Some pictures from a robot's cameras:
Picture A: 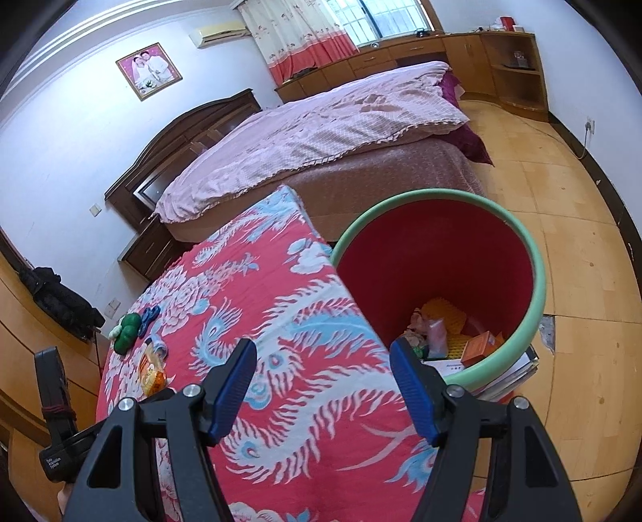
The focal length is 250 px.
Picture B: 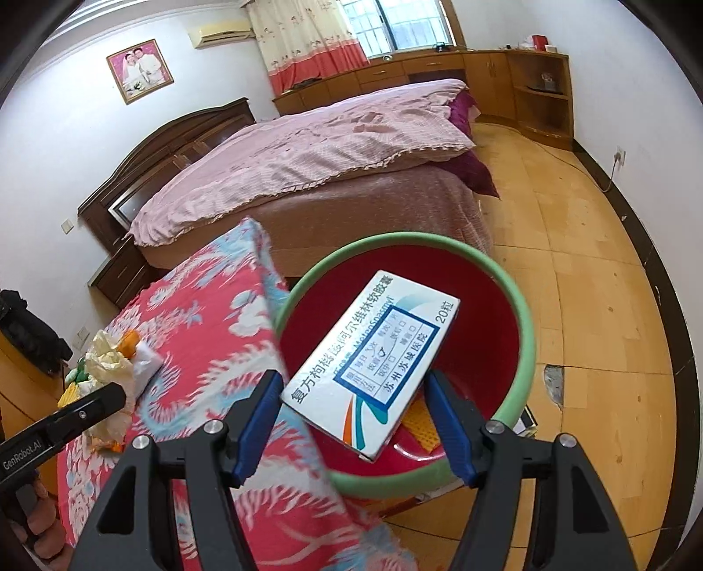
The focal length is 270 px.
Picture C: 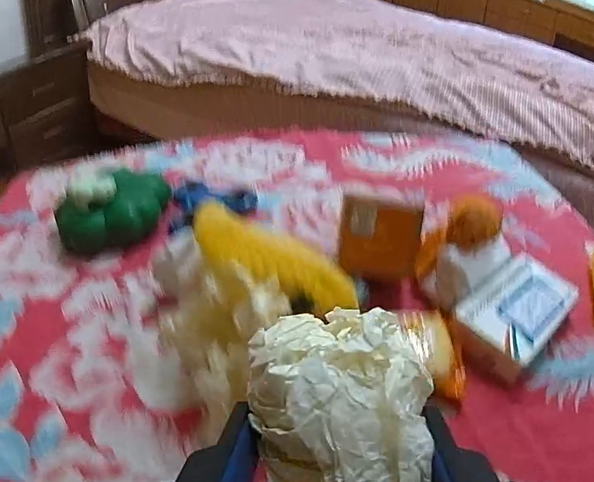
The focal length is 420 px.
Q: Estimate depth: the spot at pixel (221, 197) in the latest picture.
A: The camera is 325 millimeters from the spot at pixel (221, 197) in the latest picture.
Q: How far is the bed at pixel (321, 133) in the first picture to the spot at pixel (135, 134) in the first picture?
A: 2006 millimeters or so.
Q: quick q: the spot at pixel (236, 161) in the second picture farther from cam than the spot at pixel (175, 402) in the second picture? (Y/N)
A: Y
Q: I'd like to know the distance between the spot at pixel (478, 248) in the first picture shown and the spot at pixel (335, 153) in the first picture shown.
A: It comes to 550 millimeters.
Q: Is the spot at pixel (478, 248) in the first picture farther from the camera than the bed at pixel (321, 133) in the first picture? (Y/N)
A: N
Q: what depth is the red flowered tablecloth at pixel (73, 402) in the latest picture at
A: It's about 187 millimeters away.
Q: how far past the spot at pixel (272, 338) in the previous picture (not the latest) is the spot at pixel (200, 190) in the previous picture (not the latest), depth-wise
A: Something like 850 millimeters.
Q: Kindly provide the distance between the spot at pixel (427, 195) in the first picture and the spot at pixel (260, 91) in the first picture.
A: Somewhere around 3365 millimeters.
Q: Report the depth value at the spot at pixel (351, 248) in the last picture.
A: 229 millimeters.
